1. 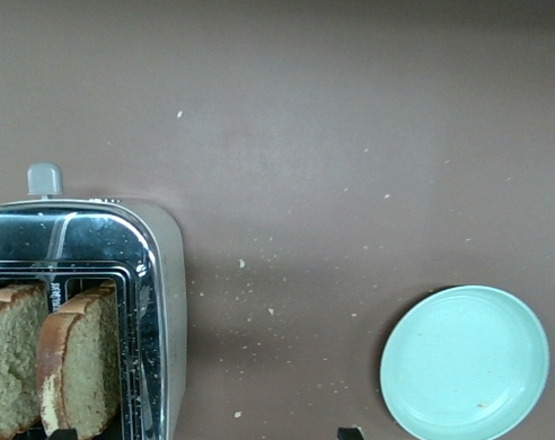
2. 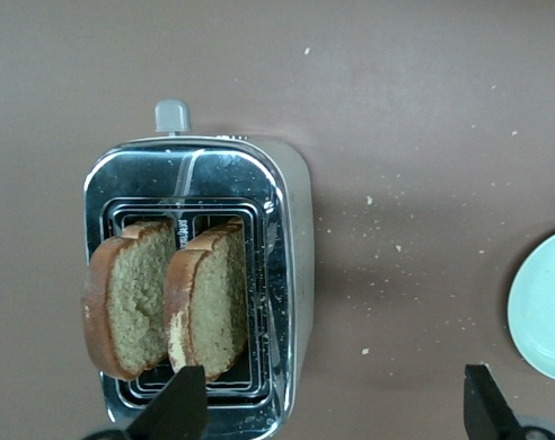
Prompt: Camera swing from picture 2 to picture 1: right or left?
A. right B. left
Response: A

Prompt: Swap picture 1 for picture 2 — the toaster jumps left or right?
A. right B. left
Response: A

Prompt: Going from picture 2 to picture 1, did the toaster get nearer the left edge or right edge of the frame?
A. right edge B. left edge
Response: B

